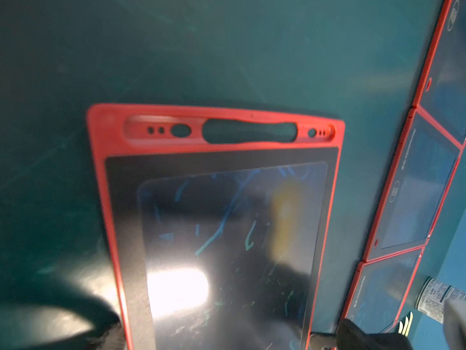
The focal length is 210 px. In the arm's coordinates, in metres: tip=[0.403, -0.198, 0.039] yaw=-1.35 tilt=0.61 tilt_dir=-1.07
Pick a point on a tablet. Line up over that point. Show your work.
Tablet: pixel (216, 214)
Where the gripper would land: (207, 289)
Offset right in the image: about 0.007 m
Offset up in the image: about 0.038 m
Image right, in the arm's axes = (cos(yaw), sin(yaw)) = (cos(-1.35), sin(-1.35)) = (0.219, -0.976)
Image up, in the arm's axes = (-sin(yaw), cos(yaw)) = (0.976, 0.219)
Move = offset right * image right + offset up * image up = 0.007 * (0.219, -0.976) + 0.038 * (0.976, 0.219) = (0.039, 0.001) m
Target = tip + move = (0.403, -0.198) + (0.039, 0.001) = (0.442, -0.197) m
Length of the move = sqrt(0.039^2 + 0.001^2) = 0.039 m
Lined up already (within 0.02 m)? 0.039 >= 0.02, so no
